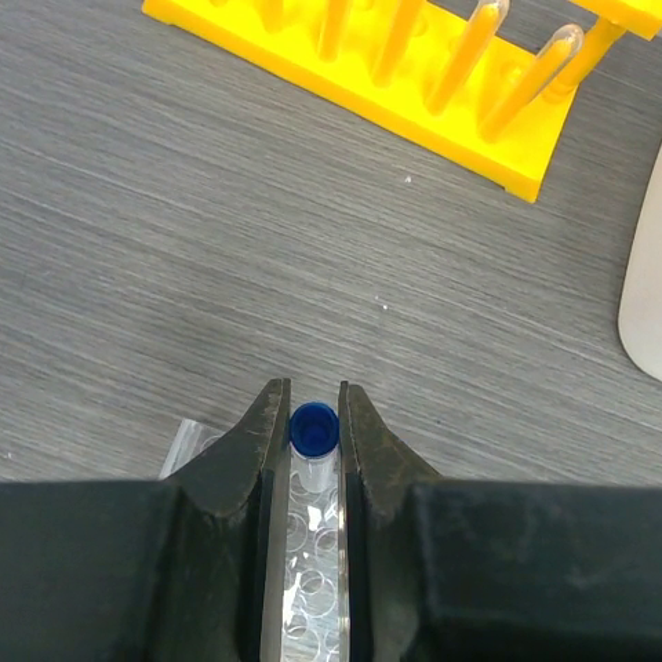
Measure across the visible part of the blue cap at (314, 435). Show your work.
Real size ≈ 1.3 cm
Endpoints: (314, 402), (314, 457)
Apparent size = 457 − 402 = 55 px
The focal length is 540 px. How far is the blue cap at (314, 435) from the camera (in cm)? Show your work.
Depth = focal length × real size / apparent size = 540 × 1.3 / 55 = 12.8 cm
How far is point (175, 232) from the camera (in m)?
0.268
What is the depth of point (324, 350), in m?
0.264
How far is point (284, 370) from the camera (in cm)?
26.0
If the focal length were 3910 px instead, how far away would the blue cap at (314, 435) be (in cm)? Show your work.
Depth = focal length × real size / apparent size = 3910 × 1.3 / 55 = 92.4 cm
